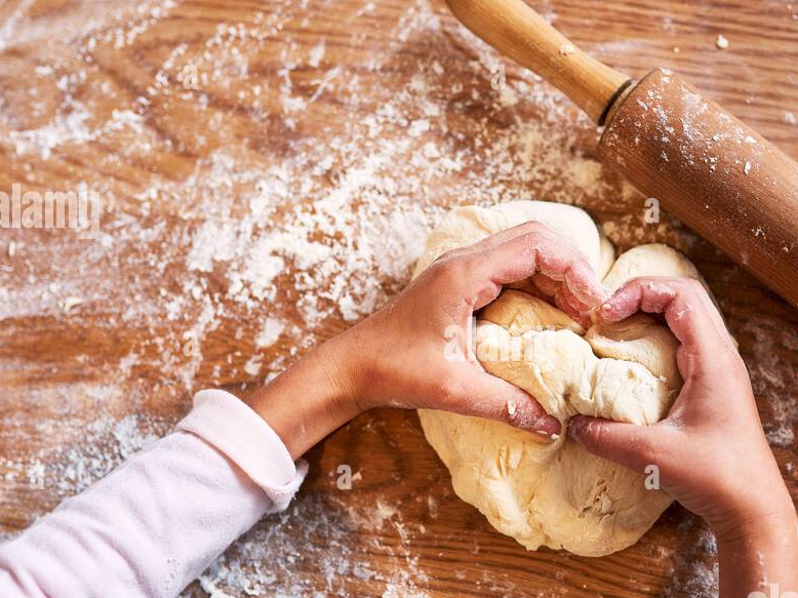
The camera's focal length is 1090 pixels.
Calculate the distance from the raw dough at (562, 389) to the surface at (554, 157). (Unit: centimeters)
14.0
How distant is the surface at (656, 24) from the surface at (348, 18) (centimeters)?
16.7
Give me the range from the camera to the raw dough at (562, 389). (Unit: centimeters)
50.7
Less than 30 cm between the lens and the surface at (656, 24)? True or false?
False
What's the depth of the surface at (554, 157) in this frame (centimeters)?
57.4
